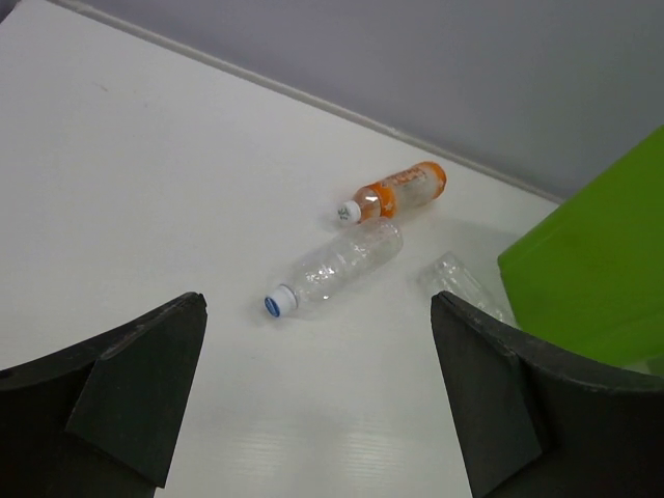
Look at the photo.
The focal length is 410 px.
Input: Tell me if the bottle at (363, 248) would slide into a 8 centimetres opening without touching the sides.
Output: Yes
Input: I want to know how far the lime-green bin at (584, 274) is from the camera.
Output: 55.4 centimetres
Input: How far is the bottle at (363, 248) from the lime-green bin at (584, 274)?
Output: 31.4 centimetres
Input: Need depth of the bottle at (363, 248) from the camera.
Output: 50.4 centimetres
